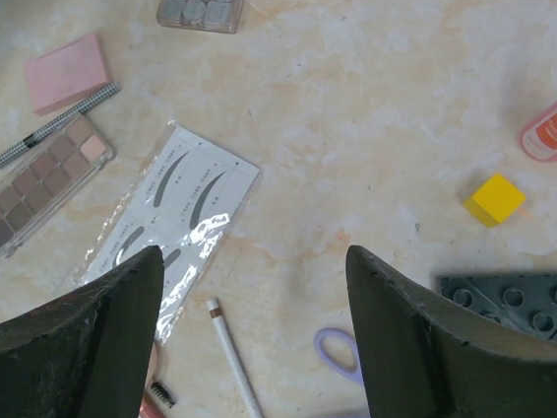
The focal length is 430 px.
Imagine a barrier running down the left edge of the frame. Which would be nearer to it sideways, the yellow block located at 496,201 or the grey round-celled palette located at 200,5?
The grey round-celled palette
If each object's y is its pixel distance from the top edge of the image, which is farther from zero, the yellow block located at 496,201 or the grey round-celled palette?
The yellow block
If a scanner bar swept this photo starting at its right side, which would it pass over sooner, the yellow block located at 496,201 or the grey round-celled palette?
The yellow block
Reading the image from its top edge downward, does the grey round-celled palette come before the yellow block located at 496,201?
Yes
